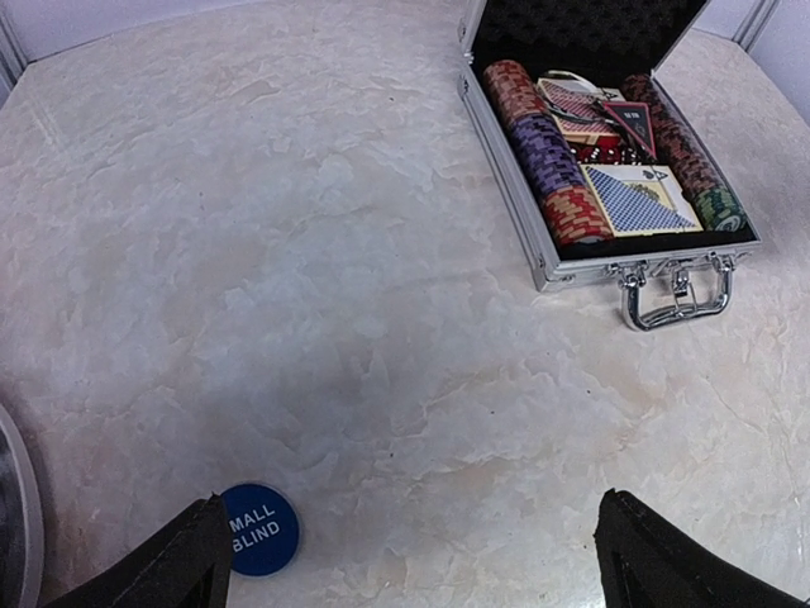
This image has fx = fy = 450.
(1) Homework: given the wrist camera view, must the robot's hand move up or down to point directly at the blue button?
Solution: down
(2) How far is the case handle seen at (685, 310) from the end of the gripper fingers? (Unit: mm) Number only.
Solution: 258
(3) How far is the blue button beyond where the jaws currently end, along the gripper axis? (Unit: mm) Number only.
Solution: 71
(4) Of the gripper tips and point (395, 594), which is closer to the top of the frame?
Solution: the gripper tips
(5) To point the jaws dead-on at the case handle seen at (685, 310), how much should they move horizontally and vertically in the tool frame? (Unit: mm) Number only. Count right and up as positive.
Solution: 189, -33
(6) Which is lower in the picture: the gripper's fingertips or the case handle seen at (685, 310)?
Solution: the gripper's fingertips
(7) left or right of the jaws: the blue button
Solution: left
